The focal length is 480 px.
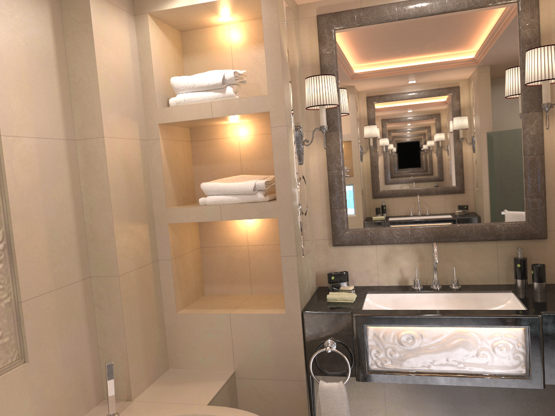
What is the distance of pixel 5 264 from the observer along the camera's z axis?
182 cm

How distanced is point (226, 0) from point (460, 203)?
1.61 metres

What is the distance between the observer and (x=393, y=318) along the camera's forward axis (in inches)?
88.0

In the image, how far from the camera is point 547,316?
2.11 m

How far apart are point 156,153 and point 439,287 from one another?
1.67 metres

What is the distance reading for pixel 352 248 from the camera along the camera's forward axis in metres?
2.80

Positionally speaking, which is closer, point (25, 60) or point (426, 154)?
point (25, 60)

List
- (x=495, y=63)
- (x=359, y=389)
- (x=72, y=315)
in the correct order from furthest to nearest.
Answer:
(x=359, y=389), (x=495, y=63), (x=72, y=315)

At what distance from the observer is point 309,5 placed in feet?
8.96

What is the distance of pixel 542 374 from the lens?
2092mm

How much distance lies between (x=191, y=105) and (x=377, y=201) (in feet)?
3.77

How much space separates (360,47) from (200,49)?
0.92 meters

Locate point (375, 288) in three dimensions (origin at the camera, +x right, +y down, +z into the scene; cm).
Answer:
(56, 46, 272)

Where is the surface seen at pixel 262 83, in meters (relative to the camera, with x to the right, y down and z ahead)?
(-0.08, -0.70, 2.72)

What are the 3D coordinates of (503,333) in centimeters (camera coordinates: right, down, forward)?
(101, 56, 214)

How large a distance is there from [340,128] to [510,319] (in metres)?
1.31

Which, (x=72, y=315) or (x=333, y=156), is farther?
(x=333, y=156)

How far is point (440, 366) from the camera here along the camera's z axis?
2224 mm

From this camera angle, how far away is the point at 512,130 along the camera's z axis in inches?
98.6

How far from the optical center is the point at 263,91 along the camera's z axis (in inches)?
107

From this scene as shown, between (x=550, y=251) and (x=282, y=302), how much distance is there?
1.44 metres

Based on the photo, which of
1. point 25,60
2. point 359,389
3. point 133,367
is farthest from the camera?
point 359,389

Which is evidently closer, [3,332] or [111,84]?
[3,332]
